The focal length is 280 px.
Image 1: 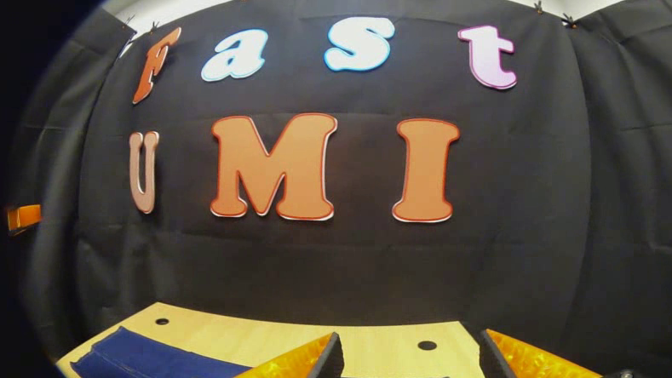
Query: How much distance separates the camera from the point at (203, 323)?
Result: around 68.6 cm
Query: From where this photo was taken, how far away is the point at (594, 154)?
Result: around 51.9 cm
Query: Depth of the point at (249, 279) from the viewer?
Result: around 75.2 cm
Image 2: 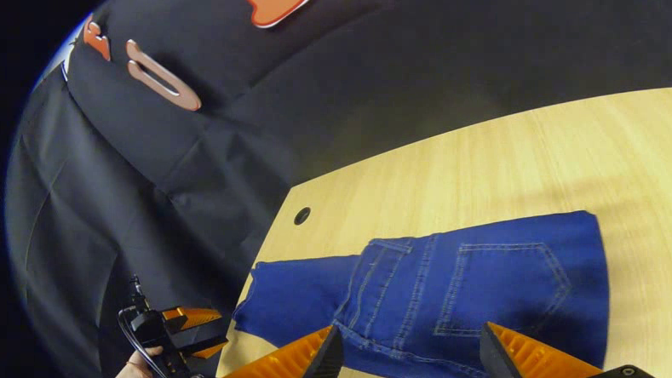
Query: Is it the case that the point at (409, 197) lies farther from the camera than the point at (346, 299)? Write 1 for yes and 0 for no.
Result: 1
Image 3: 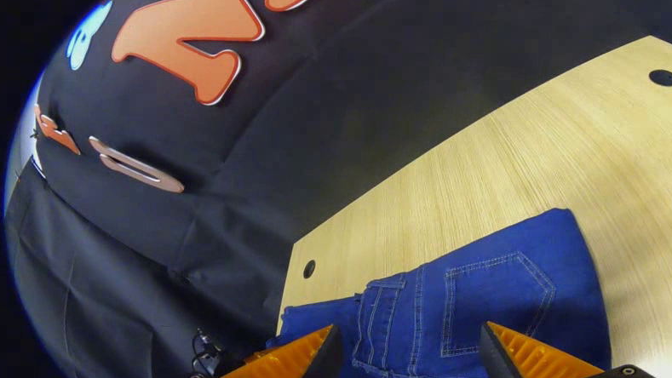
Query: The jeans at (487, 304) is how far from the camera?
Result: around 20.1 cm
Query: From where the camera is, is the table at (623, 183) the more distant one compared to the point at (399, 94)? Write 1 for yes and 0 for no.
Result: 0
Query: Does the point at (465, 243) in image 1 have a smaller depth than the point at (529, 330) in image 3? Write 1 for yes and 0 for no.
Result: 0
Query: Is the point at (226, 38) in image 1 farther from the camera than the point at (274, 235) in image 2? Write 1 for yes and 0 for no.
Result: 1
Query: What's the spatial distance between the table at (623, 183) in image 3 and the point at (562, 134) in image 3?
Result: around 12.1 cm
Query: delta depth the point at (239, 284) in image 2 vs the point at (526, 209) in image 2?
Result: around 60.0 cm
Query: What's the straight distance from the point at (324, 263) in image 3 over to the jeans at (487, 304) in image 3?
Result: around 41.3 cm
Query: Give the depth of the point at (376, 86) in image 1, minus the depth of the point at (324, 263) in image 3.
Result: 16.7 cm
